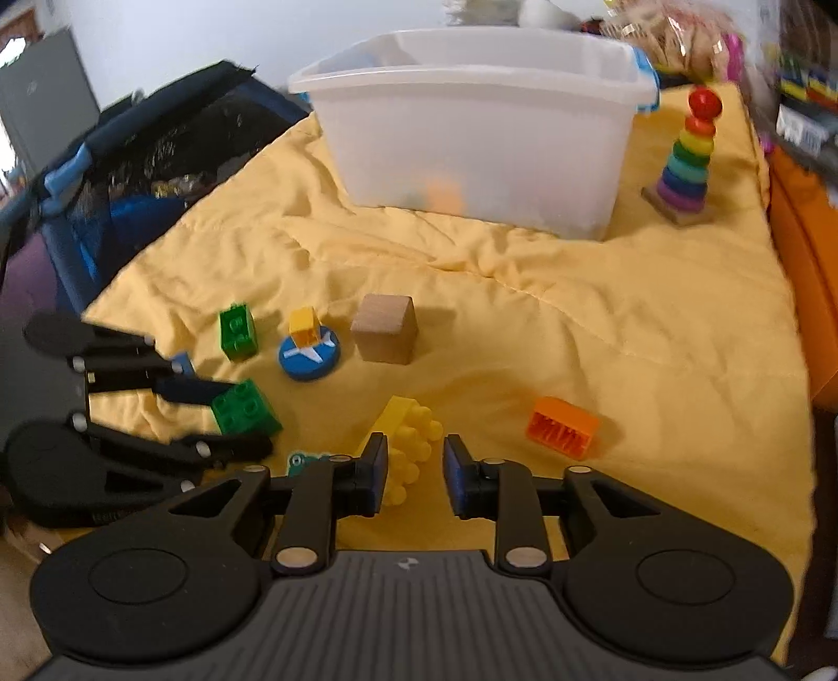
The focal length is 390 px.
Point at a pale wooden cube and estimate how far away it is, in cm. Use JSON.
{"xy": [385, 329], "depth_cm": 20.7}
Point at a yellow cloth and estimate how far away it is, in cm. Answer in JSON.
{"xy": [664, 329], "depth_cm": 20.4}
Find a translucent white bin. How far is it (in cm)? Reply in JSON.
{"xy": [498, 123], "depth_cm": 21.9}
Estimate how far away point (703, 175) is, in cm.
24.5
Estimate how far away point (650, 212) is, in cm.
28.9
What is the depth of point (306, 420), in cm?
20.8
